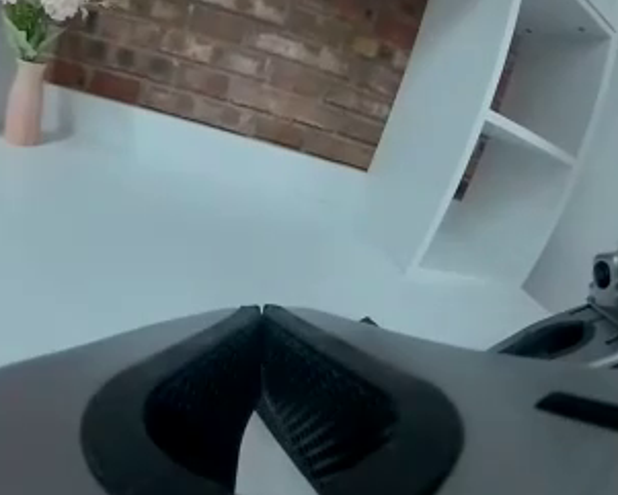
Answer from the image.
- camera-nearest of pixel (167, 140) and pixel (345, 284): Pixel (345, 284).
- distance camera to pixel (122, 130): 464mm.
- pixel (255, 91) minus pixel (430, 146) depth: 100mm.
